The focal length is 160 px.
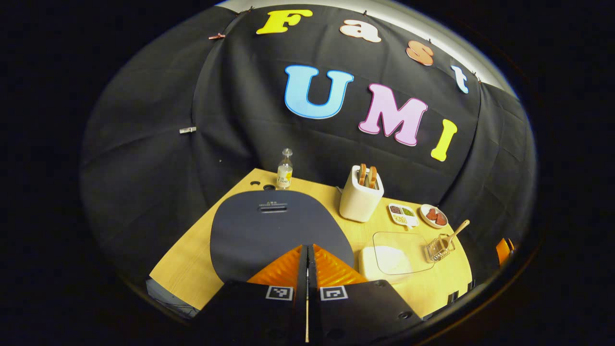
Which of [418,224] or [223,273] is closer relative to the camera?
[223,273]

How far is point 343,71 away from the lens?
55.0 cm

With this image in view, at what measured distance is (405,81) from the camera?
0.52 m

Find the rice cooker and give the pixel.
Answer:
(276,226)

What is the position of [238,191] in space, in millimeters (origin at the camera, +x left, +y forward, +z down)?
(293, 598, 68)

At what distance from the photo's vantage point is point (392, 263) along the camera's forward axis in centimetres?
34.4

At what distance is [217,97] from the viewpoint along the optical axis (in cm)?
61.0

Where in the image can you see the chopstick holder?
[436, 248]

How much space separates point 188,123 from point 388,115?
1.03 m

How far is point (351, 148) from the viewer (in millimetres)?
717

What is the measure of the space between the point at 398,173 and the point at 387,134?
0.823ft

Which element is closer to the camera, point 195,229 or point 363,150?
point 195,229

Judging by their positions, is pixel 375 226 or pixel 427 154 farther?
pixel 427 154

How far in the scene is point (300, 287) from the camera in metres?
0.07

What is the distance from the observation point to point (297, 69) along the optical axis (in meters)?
0.56

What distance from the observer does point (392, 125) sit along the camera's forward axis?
0.64m

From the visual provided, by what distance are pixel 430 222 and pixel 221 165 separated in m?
1.17

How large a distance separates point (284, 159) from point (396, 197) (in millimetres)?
690

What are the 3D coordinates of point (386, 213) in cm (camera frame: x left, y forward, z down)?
(-35.8, 62.0, 19.1)
